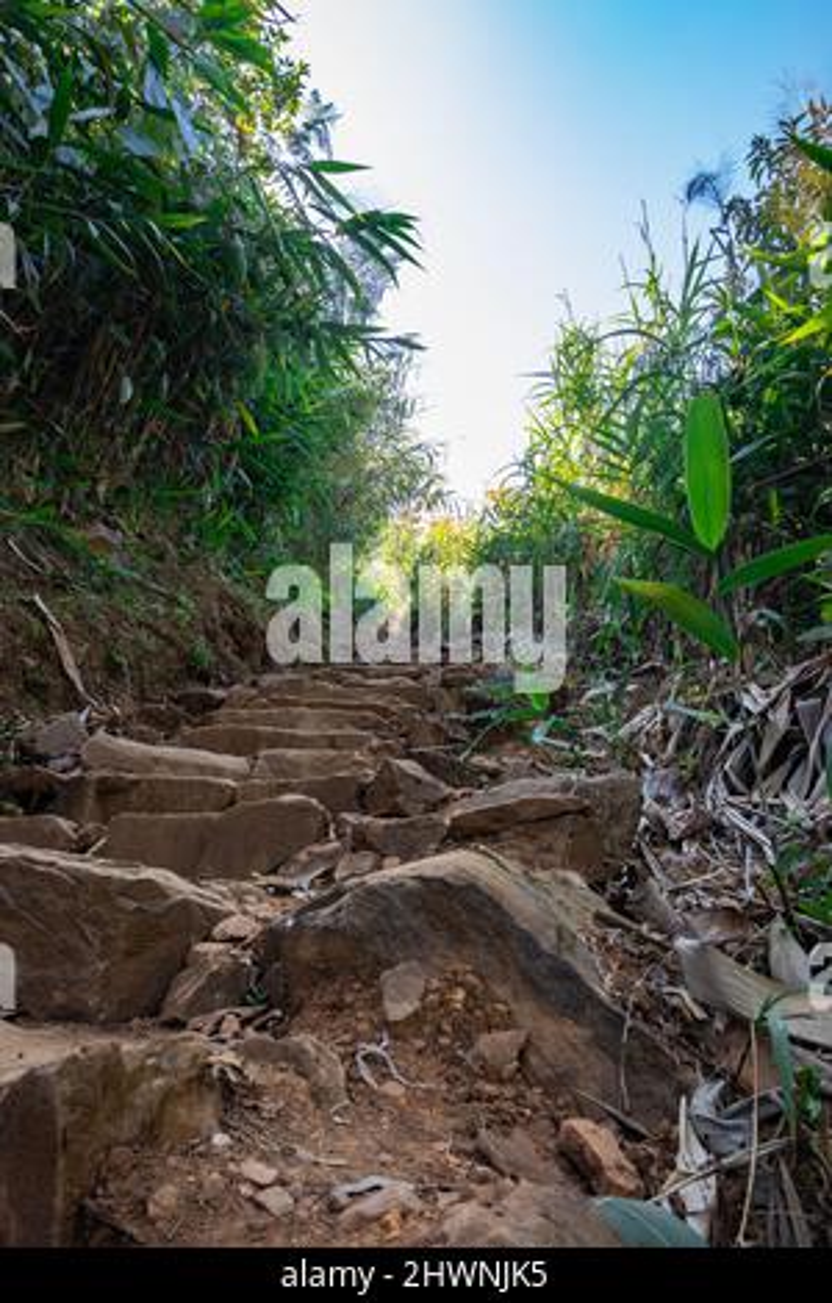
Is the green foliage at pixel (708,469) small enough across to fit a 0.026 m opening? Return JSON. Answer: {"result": false}
